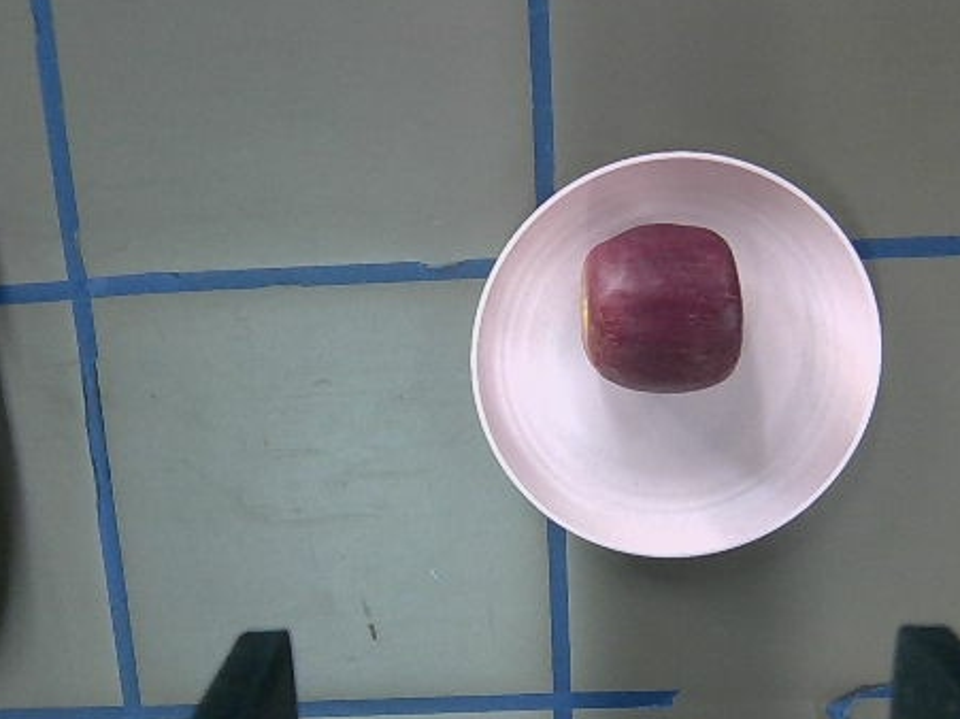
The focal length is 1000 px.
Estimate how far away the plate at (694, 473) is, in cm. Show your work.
True size ~ 19.7 cm
Opposite edges: (471, 354), (880, 354)
Apparent size = 880 - 471 = 409 px
Depth = focal length * true size / apparent size = 1000 * 19.7 / 409 = 48.2 cm
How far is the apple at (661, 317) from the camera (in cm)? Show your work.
True size ~ 7.4 cm
Opposite edges: (661, 224), (661, 392)
Apparent size = 392 - 224 = 168 px
Depth = focal length * true size / apparent size = 1000 * 7.4 / 168 = 44.0 cm
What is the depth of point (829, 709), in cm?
54.6
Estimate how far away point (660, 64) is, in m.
0.481
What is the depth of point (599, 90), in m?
0.484
